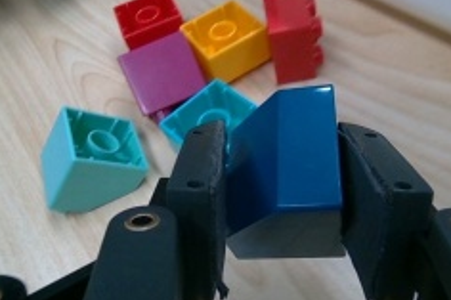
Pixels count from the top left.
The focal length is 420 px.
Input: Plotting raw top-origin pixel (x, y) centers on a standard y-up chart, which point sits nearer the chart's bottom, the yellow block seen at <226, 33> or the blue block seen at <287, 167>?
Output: The yellow block.
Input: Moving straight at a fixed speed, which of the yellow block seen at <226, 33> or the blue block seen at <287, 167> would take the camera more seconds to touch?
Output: The yellow block.
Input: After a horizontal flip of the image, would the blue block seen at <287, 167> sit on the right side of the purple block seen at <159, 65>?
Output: No.
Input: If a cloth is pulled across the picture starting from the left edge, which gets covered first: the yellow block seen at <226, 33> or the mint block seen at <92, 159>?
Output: The mint block.
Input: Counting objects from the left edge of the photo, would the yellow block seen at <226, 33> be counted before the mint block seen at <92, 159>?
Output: No.
